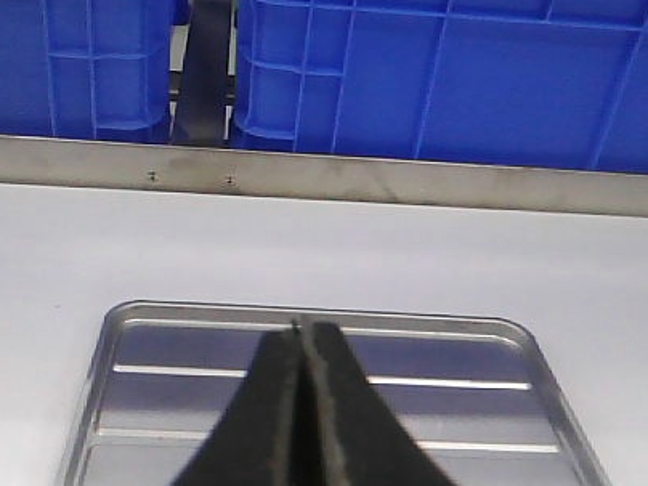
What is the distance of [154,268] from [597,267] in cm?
29.8

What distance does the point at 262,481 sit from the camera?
77mm

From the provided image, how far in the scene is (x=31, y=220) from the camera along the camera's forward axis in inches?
20.60

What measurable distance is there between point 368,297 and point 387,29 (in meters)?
0.18

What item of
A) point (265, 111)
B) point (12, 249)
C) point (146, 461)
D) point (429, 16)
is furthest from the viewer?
point (265, 111)

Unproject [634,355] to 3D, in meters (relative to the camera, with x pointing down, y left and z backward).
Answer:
(0.063, -0.177, -0.473)

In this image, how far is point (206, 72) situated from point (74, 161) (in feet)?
0.53

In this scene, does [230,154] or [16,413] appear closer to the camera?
[16,413]

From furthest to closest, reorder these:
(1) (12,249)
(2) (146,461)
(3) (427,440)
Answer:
1. (1) (12,249)
2. (3) (427,440)
3. (2) (146,461)

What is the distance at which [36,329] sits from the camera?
0.43 m

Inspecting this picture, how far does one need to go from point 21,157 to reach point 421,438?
0.35m

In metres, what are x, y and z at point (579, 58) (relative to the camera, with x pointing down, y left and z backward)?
(-0.130, -0.179, -0.556)

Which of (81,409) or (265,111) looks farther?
(265,111)

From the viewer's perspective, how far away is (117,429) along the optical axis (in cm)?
36.9

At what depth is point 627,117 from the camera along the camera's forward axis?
0.59 meters

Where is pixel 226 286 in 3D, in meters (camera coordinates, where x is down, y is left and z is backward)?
(0.026, 0.059, -0.483)

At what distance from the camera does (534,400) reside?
0.42 m

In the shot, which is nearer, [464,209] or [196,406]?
[196,406]

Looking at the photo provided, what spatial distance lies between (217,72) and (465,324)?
0.34 m

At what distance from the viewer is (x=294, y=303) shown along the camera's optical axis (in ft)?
1.56

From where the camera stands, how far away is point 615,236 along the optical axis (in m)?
0.60

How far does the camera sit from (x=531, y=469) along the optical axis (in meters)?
0.38

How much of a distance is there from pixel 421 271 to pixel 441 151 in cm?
12.0
